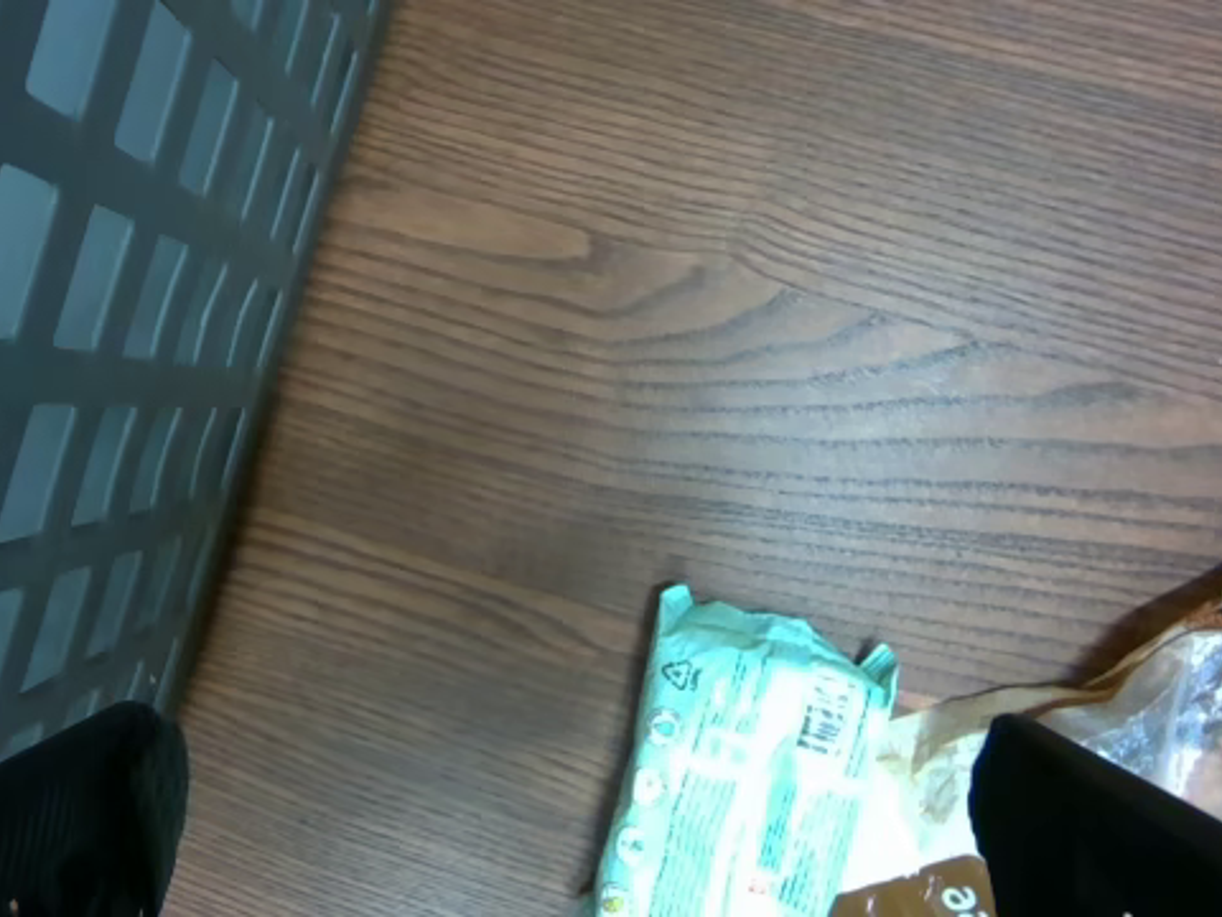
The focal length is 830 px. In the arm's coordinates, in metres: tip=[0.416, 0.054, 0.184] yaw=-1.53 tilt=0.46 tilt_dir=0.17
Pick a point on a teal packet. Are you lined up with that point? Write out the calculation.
Teal packet: at (762, 714)
Going straight down, the gripper lands at: (597, 560)
Error right in the picture ≈ 0.052 m
Error up in the picture ≈ -0.045 m
Picture right, in the arm's axes = (cos(yaw), sin(yaw)) = (cos(-1.53), sin(-1.53)) = (0.041, -0.999)
Picture up, in the arm's axes = (-sin(yaw), cos(yaw)) = (0.999, 0.041)
Move = error right × picture right + error up × picture up = 0.052 × (0.041, -0.999) + (-0.045) × (0.999, 0.041) = (-0.043, -0.054) m
Goal = tip + move = (0.416, 0.054) + (-0.043, -0.054) = (0.373, 0.000) m
Distance to move = √((-0.043)² + (-0.054)²) = 0.069 m
Lined up (within 0.02 m)? 0.069 ≥ 0.02, so no
